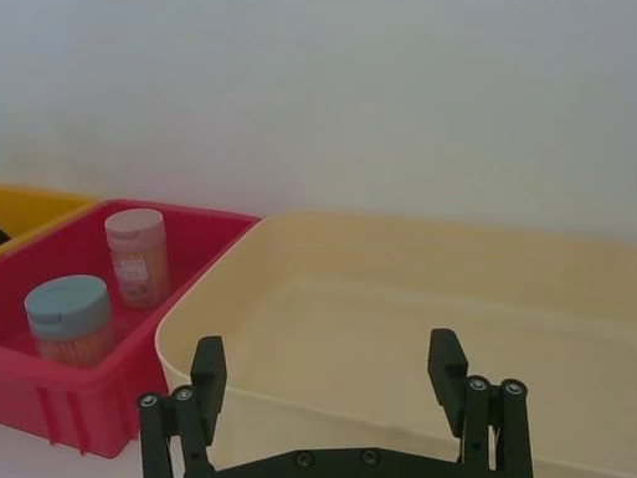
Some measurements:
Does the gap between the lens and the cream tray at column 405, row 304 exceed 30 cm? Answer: yes
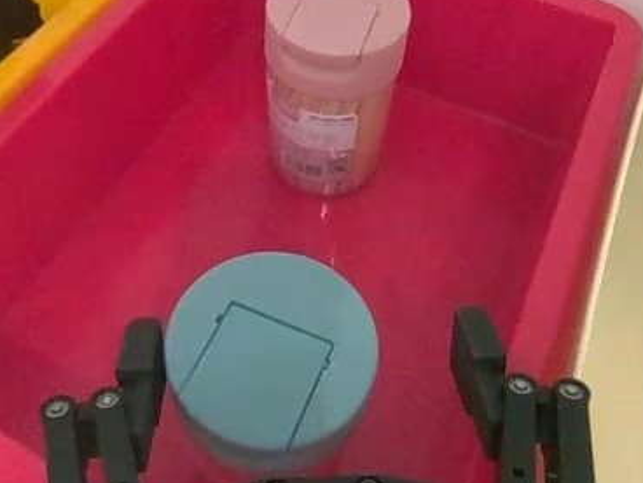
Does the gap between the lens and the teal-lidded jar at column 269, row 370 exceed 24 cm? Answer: no
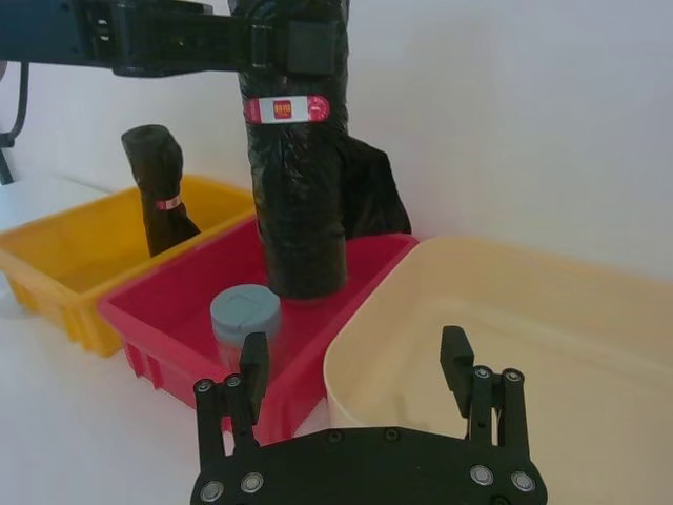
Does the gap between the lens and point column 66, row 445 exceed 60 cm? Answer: no
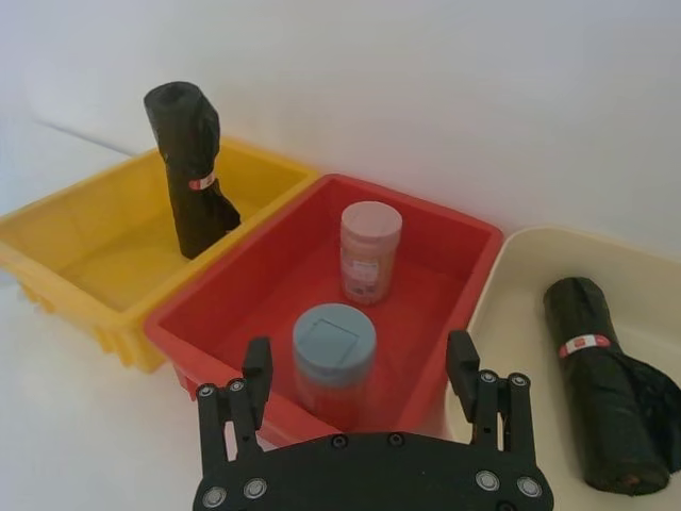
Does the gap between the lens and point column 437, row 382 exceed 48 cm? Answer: no
